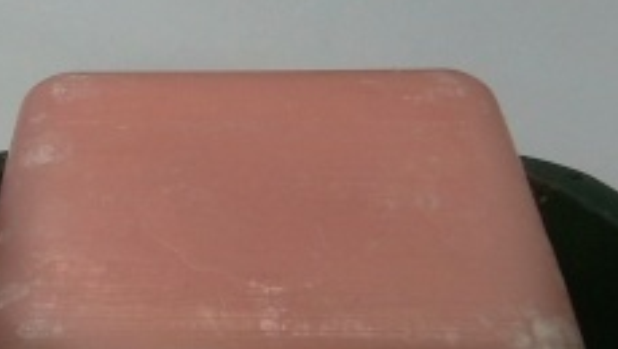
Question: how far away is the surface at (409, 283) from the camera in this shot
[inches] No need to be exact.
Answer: It's roughly 3 inches from the lens.

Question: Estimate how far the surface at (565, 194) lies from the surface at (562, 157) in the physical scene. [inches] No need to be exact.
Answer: It comes to 6 inches.

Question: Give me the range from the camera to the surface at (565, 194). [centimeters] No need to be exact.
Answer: I'd say 9 centimeters.

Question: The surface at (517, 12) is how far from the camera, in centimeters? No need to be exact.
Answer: 26 centimeters, roughly.

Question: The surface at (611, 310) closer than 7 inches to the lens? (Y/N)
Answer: Y

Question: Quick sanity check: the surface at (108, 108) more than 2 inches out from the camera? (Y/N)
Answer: Y

